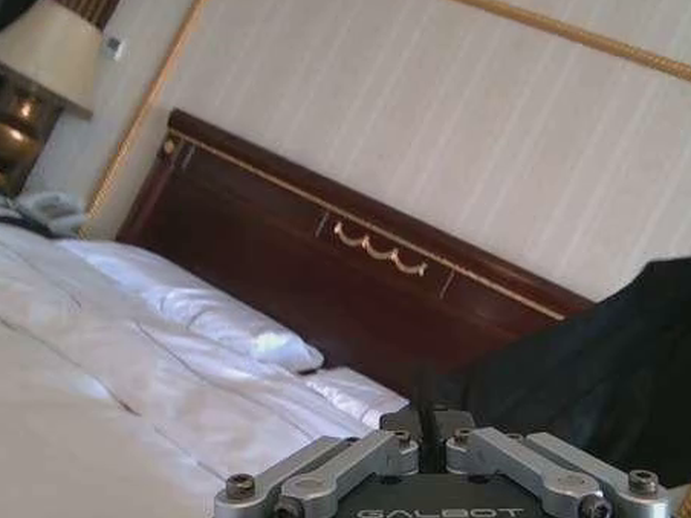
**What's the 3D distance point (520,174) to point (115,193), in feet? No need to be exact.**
Roughly 5 feet.

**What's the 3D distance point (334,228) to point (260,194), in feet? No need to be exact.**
Roughly 1 foot.

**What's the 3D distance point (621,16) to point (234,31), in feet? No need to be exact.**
Roughly 5 feet.

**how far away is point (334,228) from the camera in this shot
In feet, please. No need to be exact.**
Roughly 7 feet.

